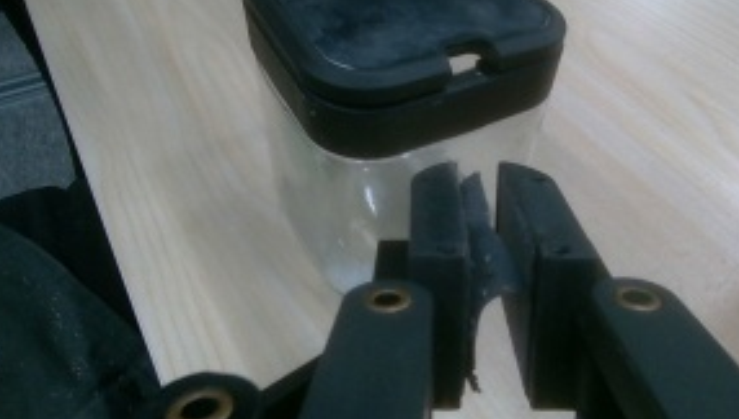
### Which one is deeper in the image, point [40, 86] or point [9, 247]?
point [40, 86]

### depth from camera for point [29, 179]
1.052 metres

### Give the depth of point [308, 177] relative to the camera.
0.158 metres

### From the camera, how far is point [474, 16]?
0.134 metres

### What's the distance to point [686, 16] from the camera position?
0.312 metres

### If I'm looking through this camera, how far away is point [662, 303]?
0.065 metres

